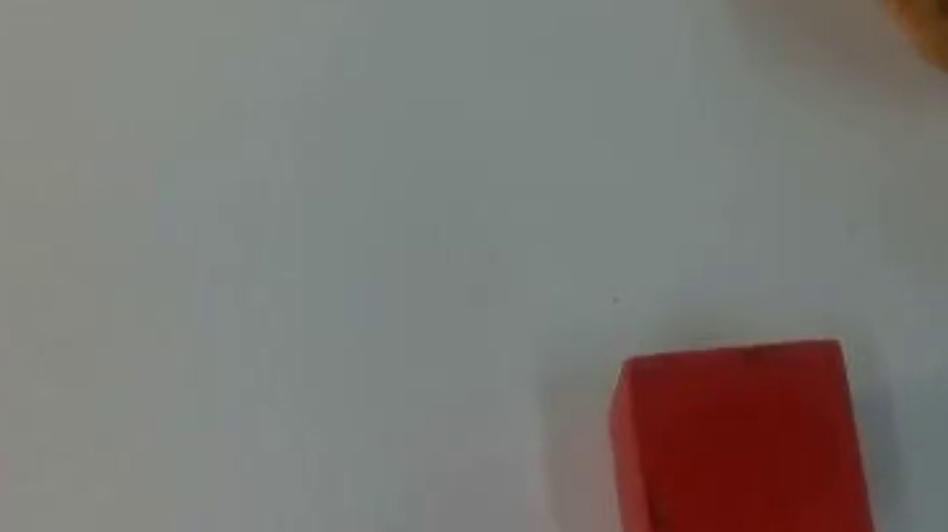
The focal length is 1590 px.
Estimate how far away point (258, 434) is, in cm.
38.3
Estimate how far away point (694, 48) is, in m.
0.422
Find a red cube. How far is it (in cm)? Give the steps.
Location: (738, 463)
Endpoints: (620, 485), (860, 458)
Apparent span = √((860 - 620)² + (485 - 458)²) = 242 px
Real span ≈ 5.4 cm
Depth = focal length × real span / apparent span = 1590 × 5.4 / 242 = 35.5 cm
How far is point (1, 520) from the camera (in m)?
0.373
